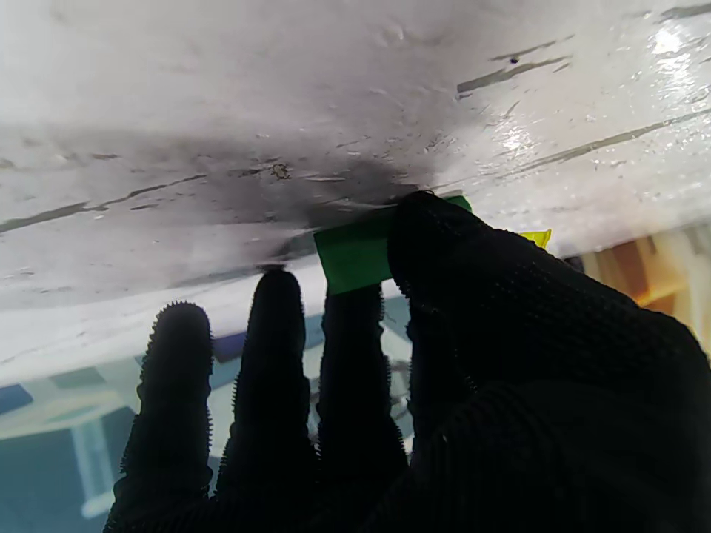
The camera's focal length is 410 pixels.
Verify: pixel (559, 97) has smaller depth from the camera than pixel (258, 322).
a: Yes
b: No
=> a: Yes
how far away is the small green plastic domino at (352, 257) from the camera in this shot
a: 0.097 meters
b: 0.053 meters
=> a: 0.097 meters
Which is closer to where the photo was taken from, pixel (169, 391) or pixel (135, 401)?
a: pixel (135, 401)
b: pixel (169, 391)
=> b: pixel (169, 391)
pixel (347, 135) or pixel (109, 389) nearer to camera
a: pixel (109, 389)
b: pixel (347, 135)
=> b: pixel (347, 135)
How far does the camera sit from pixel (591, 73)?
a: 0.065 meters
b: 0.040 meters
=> a: 0.065 meters
